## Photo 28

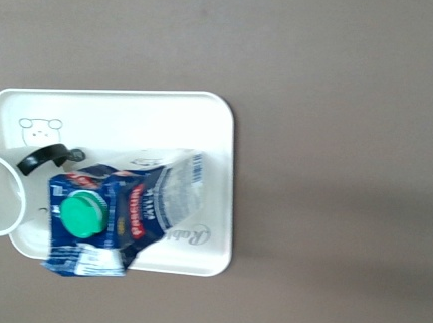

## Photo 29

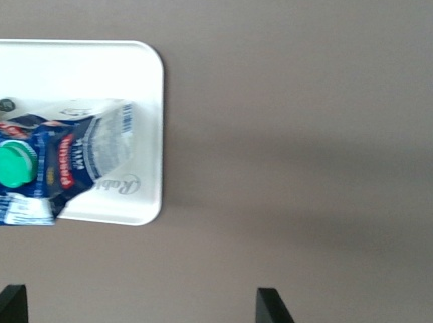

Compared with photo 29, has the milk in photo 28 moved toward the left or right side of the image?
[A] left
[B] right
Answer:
[B]
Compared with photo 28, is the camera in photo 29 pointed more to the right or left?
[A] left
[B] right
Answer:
[B]
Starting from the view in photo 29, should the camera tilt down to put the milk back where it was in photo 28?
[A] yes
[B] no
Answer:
[B]
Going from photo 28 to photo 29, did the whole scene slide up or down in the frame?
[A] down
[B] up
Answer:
[B]
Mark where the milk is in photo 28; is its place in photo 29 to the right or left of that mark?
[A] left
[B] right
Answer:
[A]
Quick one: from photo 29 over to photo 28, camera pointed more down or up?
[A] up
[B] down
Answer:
[A]
